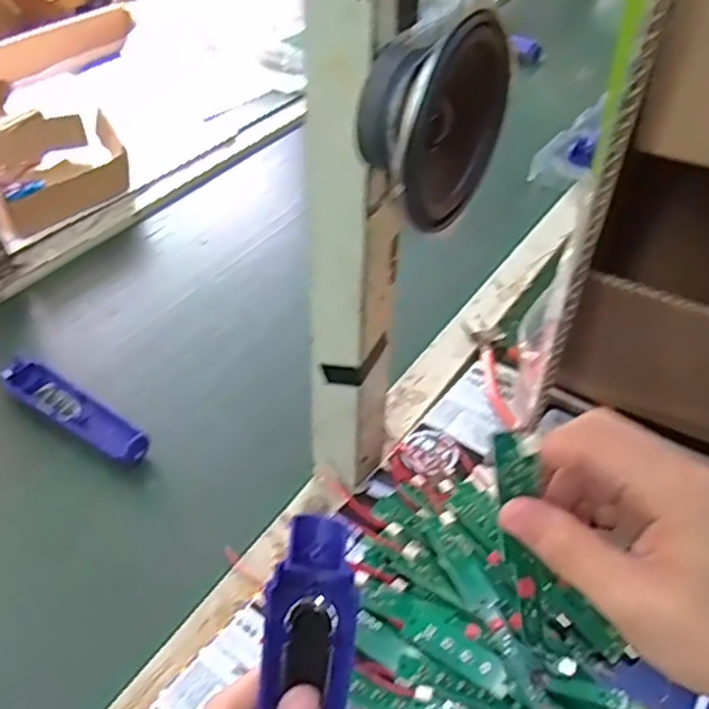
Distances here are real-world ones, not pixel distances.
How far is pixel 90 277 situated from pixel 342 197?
1.680ft

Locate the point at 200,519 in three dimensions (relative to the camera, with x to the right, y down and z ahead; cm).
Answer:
(-12.2, 13.1, 57.1)

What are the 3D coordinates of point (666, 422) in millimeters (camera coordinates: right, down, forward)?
(248, 54, 588)

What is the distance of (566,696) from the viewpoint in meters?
0.412

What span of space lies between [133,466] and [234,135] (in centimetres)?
58.1

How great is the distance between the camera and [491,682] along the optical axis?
0.418 meters

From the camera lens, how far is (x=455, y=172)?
360mm

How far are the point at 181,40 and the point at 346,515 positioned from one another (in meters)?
1.023

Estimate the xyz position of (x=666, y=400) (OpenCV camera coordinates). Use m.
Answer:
(0.236, 0.034, 0.559)

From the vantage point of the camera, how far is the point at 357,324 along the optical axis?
440 mm

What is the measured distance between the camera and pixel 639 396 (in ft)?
1.881

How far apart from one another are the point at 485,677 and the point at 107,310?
54.6 cm

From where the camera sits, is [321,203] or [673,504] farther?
[321,203]

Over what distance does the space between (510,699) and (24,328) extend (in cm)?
57.9

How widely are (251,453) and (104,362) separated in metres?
0.179

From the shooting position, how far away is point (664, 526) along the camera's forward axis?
27.8 cm

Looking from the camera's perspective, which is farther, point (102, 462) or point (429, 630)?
point (102, 462)

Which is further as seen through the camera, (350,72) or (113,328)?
(113,328)

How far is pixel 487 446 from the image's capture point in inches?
22.59

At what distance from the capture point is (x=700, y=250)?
0.688 metres

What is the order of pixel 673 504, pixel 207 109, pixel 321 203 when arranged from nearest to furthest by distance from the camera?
1. pixel 673 504
2. pixel 321 203
3. pixel 207 109

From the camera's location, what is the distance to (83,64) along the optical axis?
1.343 m

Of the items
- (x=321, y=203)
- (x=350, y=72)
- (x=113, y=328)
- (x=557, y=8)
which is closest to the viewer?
(x=350, y=72)
